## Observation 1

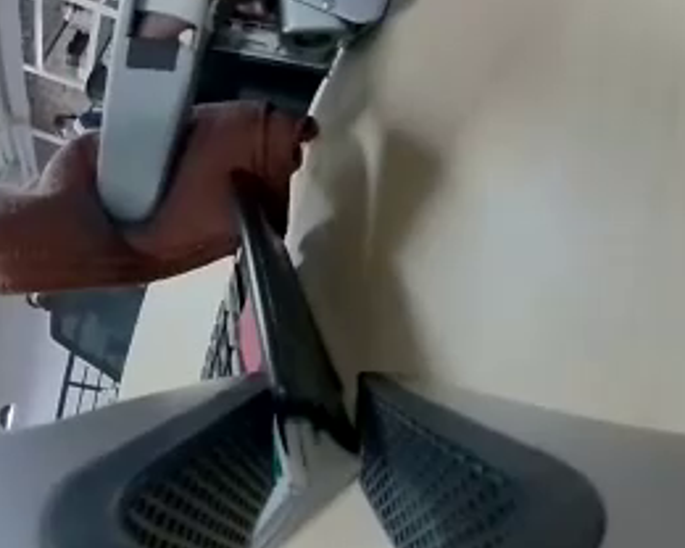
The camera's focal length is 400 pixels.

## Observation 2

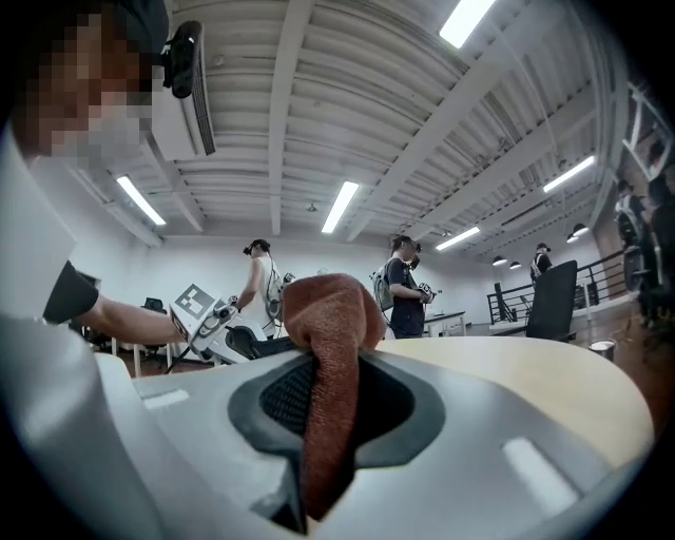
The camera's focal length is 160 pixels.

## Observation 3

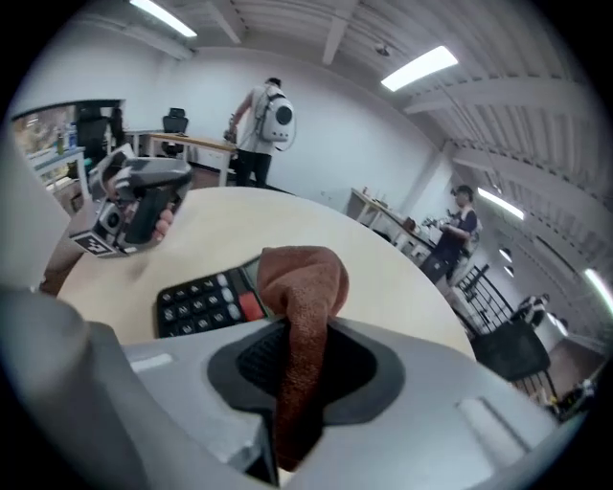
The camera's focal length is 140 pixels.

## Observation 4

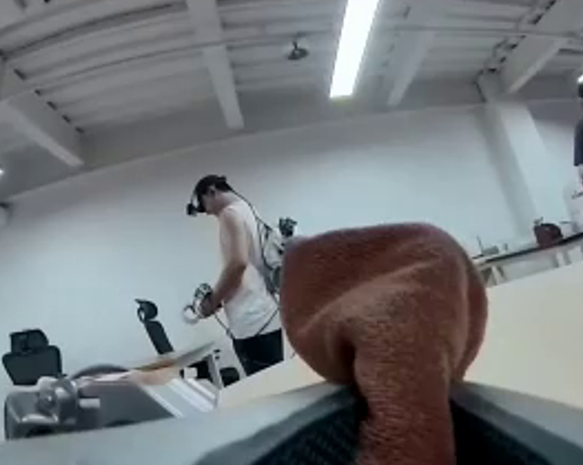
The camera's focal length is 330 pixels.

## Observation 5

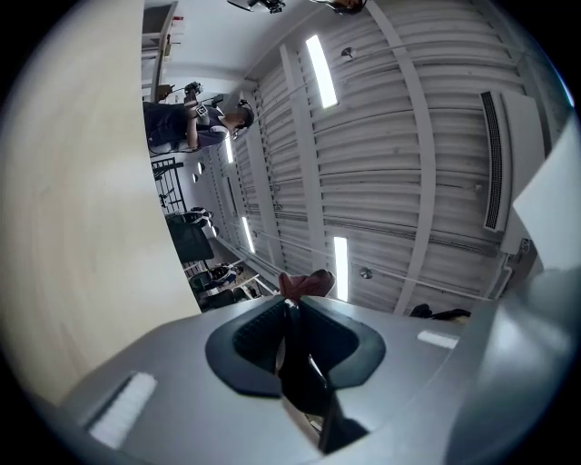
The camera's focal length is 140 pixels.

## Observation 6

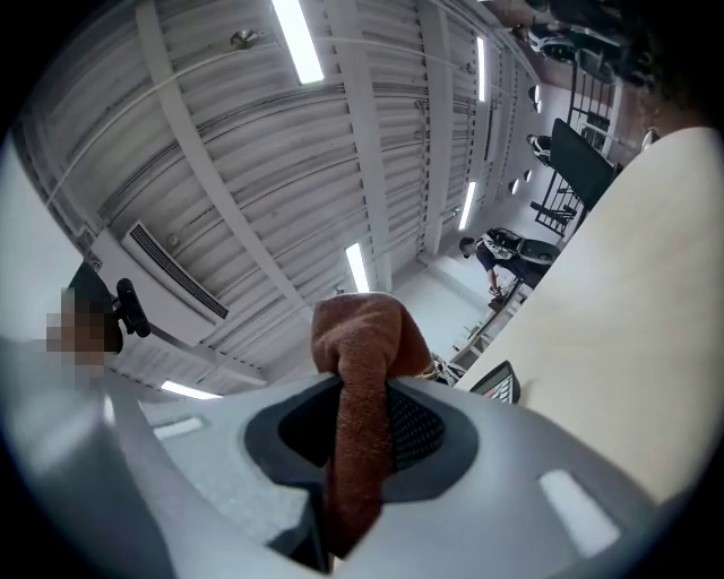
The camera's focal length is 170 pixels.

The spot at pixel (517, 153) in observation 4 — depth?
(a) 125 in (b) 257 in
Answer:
a
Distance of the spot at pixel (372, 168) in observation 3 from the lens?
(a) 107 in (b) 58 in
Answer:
a
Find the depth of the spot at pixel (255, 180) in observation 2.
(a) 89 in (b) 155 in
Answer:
a
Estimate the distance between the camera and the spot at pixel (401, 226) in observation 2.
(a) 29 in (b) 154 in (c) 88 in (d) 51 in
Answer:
b
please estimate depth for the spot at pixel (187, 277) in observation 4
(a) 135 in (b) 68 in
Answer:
a
